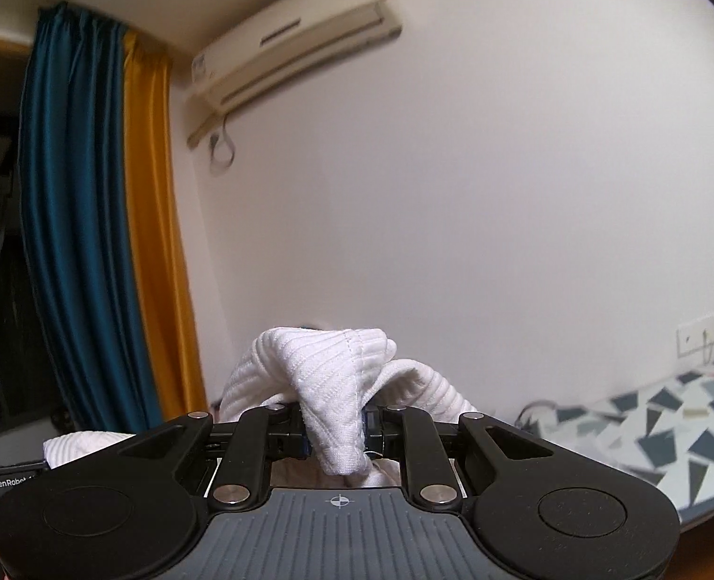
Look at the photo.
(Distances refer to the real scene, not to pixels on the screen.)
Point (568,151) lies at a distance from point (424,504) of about 921 millimetres.
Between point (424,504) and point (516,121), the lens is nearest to point (424,504).
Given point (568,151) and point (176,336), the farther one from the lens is point (176,336).
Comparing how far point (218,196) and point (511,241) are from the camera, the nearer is point (511,241).
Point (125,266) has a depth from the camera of 790 millimetres.
